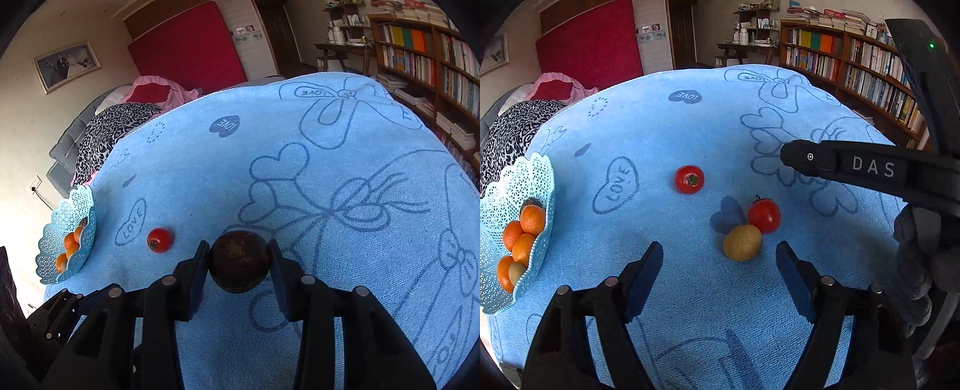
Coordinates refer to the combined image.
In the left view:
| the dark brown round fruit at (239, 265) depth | 10.4 cm |
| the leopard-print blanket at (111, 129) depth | 101.9 cm |
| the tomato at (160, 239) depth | 17.7 cm |
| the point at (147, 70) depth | 257.3 cm |
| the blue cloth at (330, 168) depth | 18.6 cm |
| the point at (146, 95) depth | 154.0 cm |
